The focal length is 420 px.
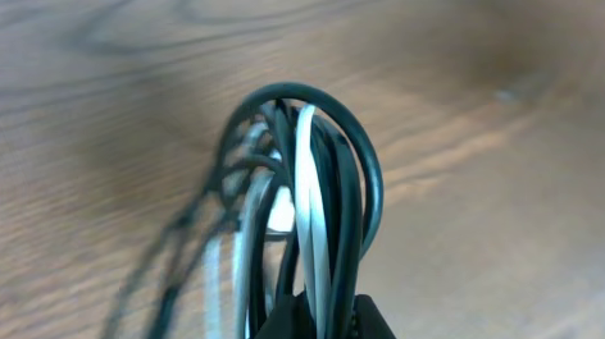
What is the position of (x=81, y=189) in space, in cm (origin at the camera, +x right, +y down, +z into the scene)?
(-16.8, 1.6, 32.6)

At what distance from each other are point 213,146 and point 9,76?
166 millimetres

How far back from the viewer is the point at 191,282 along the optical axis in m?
0.32

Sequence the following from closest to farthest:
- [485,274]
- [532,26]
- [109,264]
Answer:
[109,264], [485,274], [532,26]

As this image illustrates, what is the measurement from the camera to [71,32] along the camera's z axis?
0.36m

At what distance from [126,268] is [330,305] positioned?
277 millimetres

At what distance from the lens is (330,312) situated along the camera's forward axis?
0.257 ft

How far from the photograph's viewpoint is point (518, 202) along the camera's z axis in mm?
395

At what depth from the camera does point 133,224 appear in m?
0.33

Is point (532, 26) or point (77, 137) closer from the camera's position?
point (77, 137)

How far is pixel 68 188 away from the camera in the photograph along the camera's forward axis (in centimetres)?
32.5

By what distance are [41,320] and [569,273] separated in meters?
0.45

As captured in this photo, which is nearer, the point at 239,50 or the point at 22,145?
the point at 22,145

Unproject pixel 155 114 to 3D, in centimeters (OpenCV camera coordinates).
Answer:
(-12.1, -4.6, 35.4)

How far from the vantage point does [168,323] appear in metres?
0.31

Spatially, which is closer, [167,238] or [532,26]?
[167,238]

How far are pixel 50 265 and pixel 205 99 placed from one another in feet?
0.57

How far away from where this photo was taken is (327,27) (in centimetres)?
41.1

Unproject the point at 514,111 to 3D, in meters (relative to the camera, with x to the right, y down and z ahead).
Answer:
(0.224, -0.061, 0.426)

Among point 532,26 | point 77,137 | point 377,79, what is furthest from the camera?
point 532,26

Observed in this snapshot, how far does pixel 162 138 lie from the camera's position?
0.35m

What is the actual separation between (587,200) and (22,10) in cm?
55.6

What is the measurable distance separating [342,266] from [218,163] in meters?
0.28
